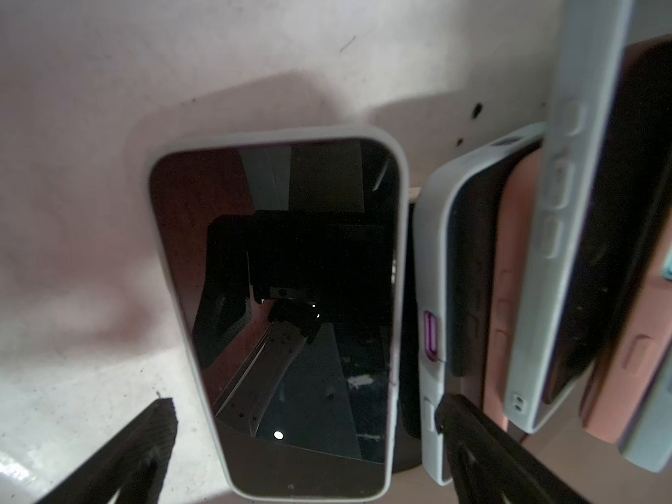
(1) Can you estimate how far the surface at (294,61) is from the surface at (115,263)?
Solution: about 8 centimetres
(2) between the surface at (487,469) and the surface at (338,455) which is further from camera
Solution: the surface at (338,455)
(3) Work out how far the surface at (22,447) is from the camera's viewpoint.
Solution: about 10 centimetres
(4) Looking at this photo, what's the depth of the surface at (144,290)?
Solution: about 9 centimetres
(5) What's the depth of the surface at (115,263) in this frame?
Solution: about 9 centimetres
(6) Tell me how far into the scene the surface at (60,307) sits, measured from the camera.
Solution: about 9 centimetres
(7) What's the distance to the surface at (294,61) from the camera position?
Solution: about 8 centimetres
